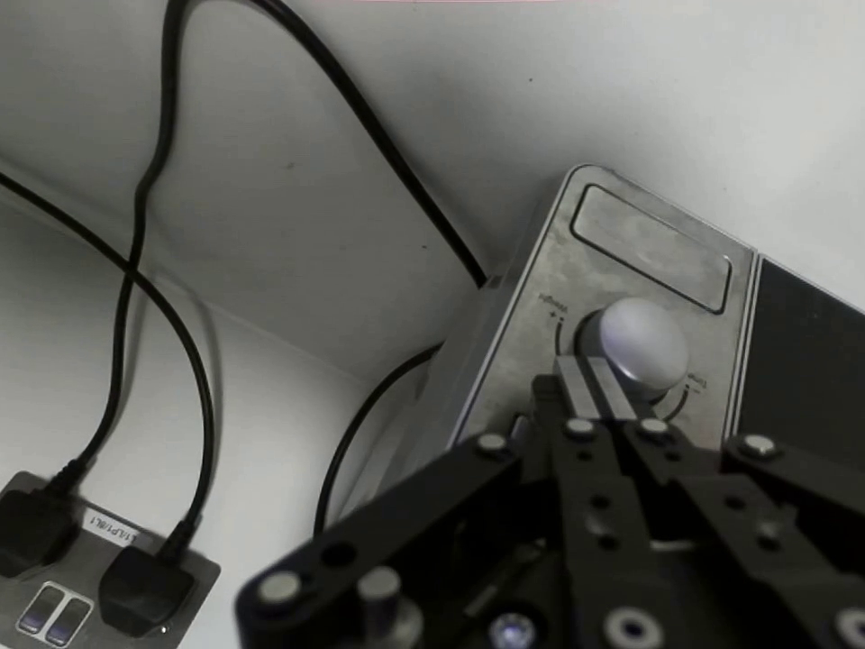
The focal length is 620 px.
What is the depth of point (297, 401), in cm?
46.6
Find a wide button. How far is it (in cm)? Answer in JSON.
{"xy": [651, 249], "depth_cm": 21.4}
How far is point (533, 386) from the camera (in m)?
0.16
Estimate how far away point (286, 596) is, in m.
0.08
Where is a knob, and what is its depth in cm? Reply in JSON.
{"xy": [643, 343], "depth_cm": 17.9}
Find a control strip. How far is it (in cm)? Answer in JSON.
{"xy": [599, 278], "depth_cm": 20.0}
